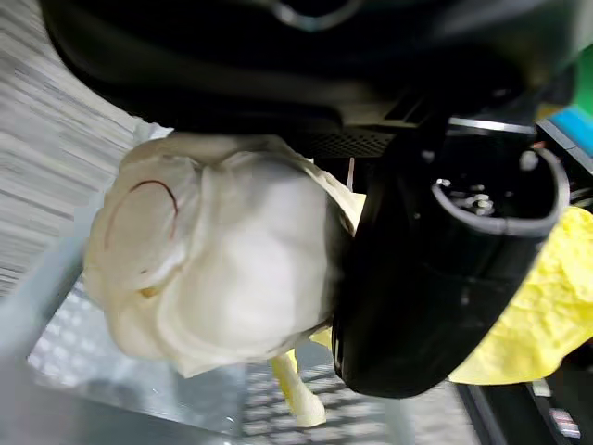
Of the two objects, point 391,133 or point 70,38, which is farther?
point 391,133

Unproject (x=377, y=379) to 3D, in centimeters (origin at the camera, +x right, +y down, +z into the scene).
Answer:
(1.6, 3.5, 6.8)

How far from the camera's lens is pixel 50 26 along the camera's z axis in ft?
0.156

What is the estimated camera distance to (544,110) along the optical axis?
0.061 metres

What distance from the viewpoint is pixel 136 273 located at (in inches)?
2.79

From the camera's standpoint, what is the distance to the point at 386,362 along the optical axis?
0.066 meters

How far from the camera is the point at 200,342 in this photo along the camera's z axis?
0.067 m

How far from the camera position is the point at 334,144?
75 mm

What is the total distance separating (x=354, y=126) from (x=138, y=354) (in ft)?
0.262

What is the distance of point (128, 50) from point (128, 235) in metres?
0.046

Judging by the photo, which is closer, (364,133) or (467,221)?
(467,221)

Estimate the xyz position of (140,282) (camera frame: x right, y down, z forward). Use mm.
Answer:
(-43, 12, 70)

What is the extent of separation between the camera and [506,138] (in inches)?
2.10

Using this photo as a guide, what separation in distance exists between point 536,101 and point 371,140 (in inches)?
1.35

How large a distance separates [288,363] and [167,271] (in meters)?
0.066

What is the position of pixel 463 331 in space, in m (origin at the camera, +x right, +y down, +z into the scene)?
(0.033, 0.021, 0.061)

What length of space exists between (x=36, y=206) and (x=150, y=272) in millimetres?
897

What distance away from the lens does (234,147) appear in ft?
0.223

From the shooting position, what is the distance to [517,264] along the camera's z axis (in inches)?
2.04
